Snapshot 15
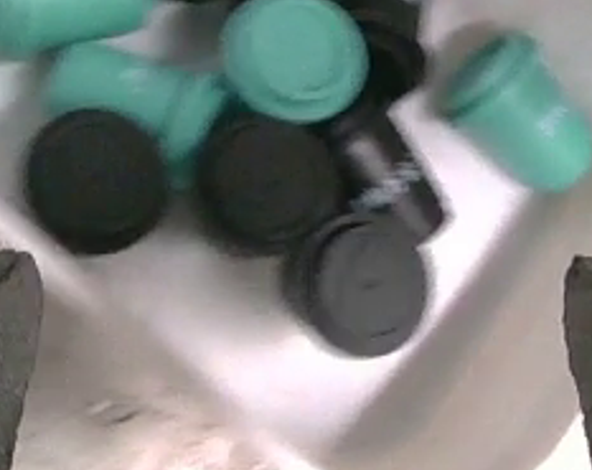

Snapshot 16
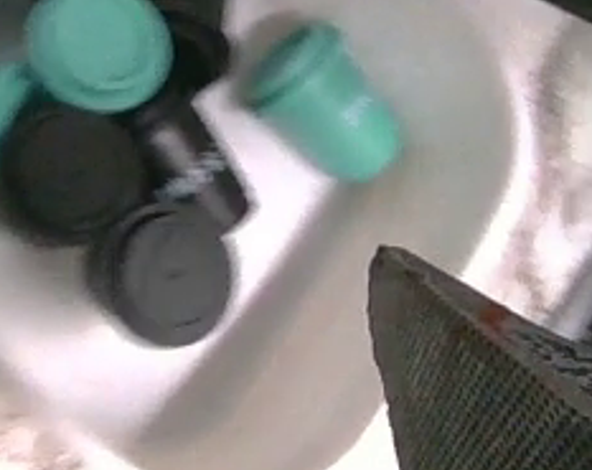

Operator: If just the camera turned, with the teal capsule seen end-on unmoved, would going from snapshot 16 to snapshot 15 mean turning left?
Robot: yes
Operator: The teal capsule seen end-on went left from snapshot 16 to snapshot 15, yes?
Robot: no
